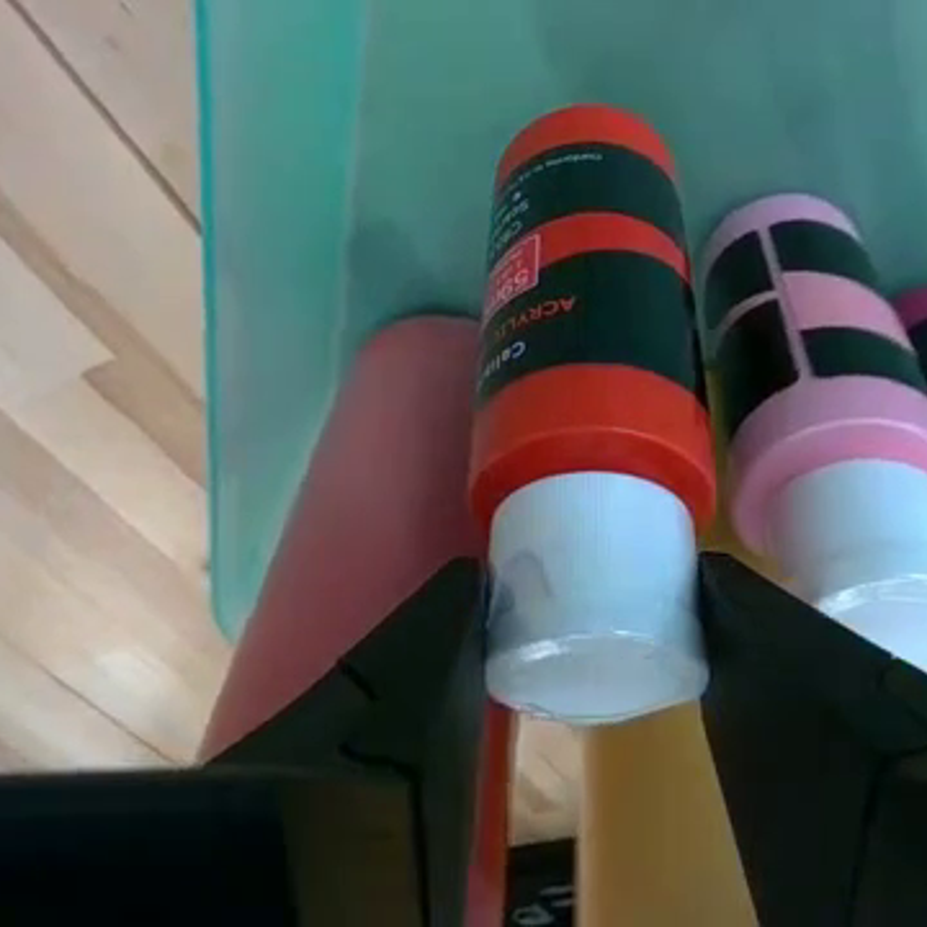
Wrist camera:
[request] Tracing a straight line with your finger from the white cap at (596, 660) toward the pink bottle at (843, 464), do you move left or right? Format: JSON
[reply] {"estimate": "right"}
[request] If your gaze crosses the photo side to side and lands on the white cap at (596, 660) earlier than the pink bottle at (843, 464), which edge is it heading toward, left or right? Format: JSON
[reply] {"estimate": "right"}
